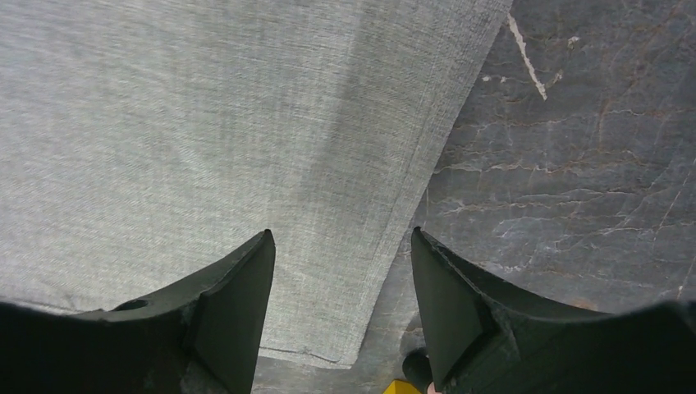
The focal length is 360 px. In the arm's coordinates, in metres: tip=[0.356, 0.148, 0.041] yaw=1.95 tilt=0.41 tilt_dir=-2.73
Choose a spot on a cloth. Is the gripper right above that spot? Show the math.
Cloth: pixel (213, 121)
Going straight down, the gripper lands at: (344, 201)
Error right in the image ≈ -0.058 m
Error up in the image ≈ 0.040 m
Image right, in the arm's axes = (cos(yaw), sin(yaw)) = (cos(1.95), sin(1.95)) = (-0.370, 0.929)
Image up, in the arm's axes = (-sin(yaw), cos(yaw)) = (-0.929, -0.370)
Move = error right × image right + error up × image up = -0.058 × (-0.370, 0.929) + 0.040 × (-0.929, -0.370) = (-0.016, -0.069) m
Target = tip + move = (0.356, 0.148) + (-0.016, -0.069) = (0.340, 0.079) m
Length of the move = √((-0.016)² + (-0.069)²) = 0.071 m
Lined up (within 0.02 m)? 0.071 ≥ 0.02, so no
